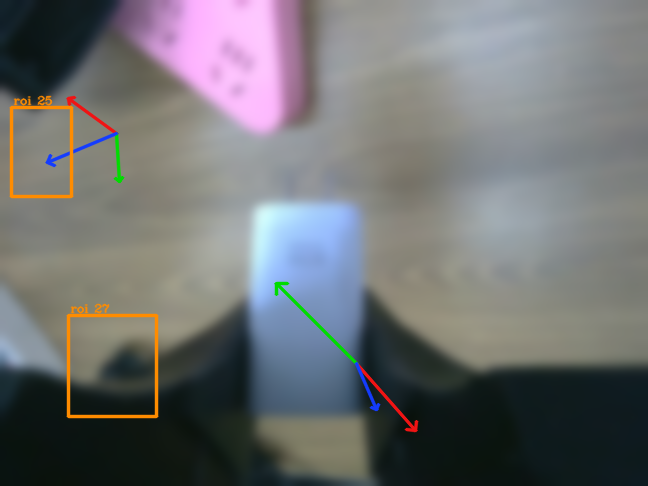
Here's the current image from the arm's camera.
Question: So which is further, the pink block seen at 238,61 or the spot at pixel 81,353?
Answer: The spot at pixel 81,353.

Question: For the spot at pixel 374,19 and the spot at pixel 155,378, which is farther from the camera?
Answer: The spot at pixel 374,19.

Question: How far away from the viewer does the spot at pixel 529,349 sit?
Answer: Approx. 10.0in.

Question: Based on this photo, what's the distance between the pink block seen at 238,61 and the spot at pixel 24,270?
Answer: Approx. 10.5in.

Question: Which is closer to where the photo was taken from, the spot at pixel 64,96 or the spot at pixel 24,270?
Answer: The spot at pixel 64,96.

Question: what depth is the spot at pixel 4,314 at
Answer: Approx. 12.8in.

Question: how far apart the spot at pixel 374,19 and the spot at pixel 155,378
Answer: Approx. 7.8in.

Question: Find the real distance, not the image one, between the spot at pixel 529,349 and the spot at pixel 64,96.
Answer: Approx. 13.4in.

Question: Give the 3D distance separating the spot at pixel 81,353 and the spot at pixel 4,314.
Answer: Approx. 2.6in.

